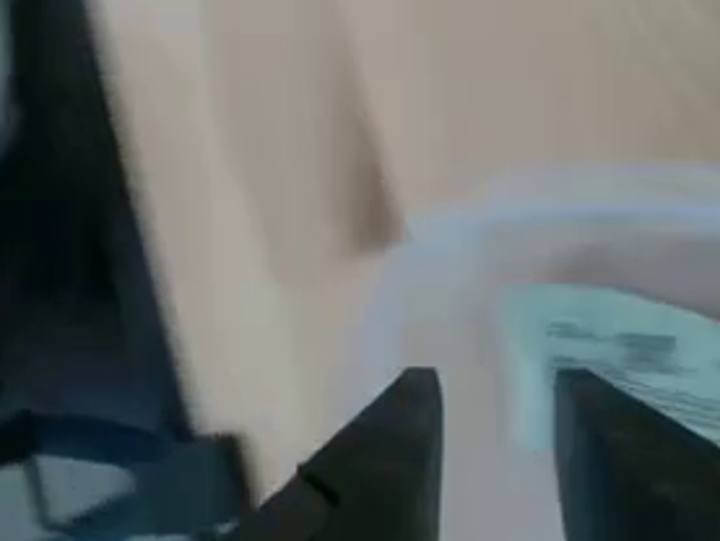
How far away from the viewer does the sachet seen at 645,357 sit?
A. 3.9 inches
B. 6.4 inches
B
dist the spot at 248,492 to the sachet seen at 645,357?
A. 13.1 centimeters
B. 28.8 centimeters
A
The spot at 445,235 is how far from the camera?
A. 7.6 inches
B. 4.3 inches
A
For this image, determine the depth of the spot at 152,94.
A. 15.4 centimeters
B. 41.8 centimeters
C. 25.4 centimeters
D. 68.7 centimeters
C
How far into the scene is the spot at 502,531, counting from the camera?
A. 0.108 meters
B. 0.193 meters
B
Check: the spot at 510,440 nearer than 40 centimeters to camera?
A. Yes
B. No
A
